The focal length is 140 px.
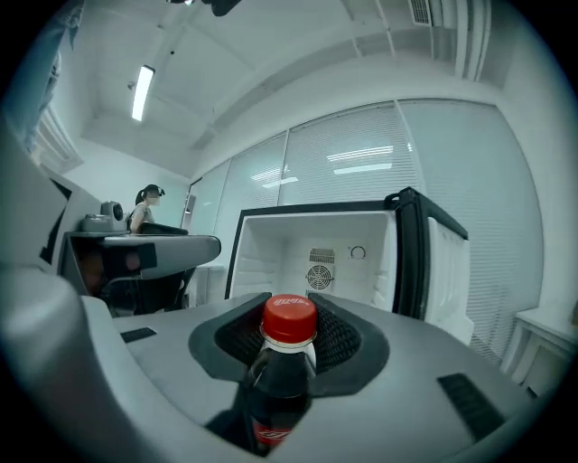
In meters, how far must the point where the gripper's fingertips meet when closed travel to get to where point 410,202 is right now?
0.233

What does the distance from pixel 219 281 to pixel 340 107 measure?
236.4 cm

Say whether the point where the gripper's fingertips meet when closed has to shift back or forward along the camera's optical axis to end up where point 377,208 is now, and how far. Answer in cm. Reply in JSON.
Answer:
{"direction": "forward", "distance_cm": 12.3}

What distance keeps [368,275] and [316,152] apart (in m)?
1.059

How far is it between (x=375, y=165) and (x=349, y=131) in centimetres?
39.9

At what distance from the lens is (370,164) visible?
0.820m

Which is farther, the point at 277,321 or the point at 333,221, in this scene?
the point at 333,221

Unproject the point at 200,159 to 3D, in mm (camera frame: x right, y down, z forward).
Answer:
(-2385, -1772, 3047)

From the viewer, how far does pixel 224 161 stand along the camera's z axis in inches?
81.72

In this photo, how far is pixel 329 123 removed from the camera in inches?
41.70

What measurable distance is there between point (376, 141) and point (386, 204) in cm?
94.3

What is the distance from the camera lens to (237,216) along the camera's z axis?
5.091 feet

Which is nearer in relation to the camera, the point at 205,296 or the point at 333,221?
the point at 333,221

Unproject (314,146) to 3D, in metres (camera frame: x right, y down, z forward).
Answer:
(0.221, -0.702, 1.102)

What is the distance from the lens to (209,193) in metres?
2.177

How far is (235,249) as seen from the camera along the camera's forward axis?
36.8 cm

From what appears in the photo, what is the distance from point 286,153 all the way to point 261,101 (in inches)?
64.10

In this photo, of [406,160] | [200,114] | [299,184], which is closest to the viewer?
[406,160]

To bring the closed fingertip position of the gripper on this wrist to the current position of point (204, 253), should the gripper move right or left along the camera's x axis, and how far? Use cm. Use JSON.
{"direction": "left", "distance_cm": 7.6}

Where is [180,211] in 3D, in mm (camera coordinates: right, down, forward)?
(-2883, -396, 3027)

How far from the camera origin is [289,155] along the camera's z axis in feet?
4.106

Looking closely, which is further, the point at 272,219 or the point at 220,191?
the point at 220,191

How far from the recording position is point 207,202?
2.144 m

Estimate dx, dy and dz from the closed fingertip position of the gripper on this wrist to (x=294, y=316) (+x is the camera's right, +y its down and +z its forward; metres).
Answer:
(0.010, 0.000, -0.035)

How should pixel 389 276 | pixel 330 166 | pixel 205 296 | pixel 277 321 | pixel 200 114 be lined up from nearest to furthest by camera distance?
pixel 277 321
pixel 389 276
pixel 330 166
pixel 205 296
pixel 200 114

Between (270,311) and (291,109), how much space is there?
6.488 feet

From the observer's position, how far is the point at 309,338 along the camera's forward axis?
2.76 inches
